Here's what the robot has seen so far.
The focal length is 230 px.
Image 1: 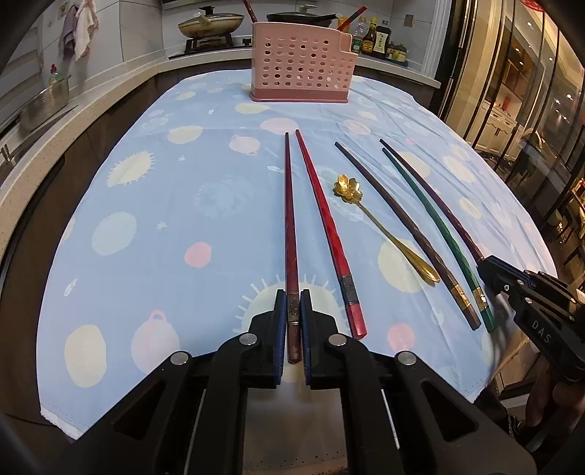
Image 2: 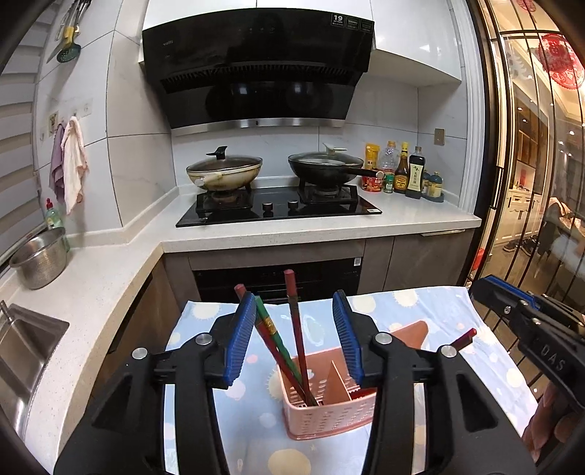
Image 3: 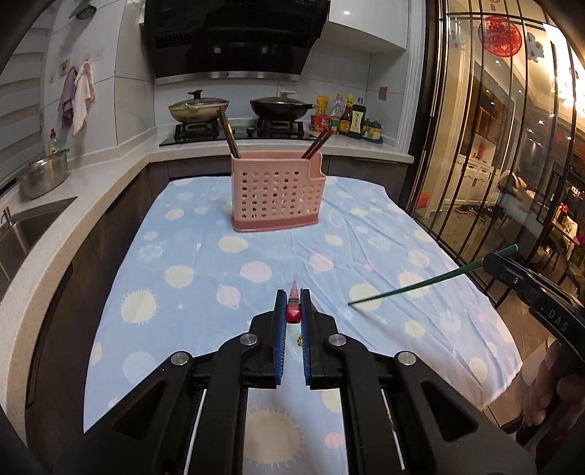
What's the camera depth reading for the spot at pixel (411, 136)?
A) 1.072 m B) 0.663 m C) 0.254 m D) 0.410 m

A

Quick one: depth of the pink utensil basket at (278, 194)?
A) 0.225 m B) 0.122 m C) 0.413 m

C

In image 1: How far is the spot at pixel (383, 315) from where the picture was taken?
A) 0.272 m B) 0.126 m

B

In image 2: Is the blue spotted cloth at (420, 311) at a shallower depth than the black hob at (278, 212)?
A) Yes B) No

A

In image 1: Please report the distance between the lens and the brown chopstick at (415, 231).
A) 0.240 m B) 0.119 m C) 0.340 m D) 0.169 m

D

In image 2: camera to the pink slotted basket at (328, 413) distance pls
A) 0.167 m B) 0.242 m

A

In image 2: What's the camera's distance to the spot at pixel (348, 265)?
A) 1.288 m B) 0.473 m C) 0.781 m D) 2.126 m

C

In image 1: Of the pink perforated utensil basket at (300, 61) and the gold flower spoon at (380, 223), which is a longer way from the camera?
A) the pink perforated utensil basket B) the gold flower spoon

A

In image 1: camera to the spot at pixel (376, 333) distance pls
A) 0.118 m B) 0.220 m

A

